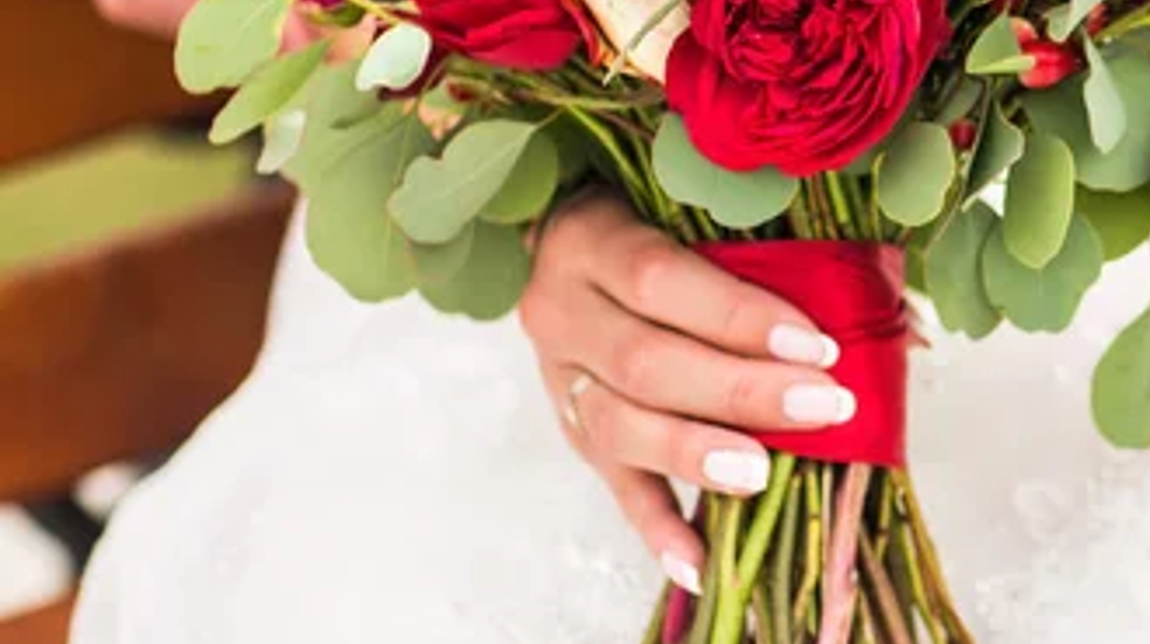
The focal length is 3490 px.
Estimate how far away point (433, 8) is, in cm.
104.1
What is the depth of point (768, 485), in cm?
112.9
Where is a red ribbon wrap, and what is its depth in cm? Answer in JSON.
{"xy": [848, 318], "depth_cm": 111.3}
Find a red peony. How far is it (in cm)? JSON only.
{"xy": [799, 46], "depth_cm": 99.1}
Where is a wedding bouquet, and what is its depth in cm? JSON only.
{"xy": [796, 67], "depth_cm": 99.1}
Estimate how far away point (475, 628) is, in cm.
120.6
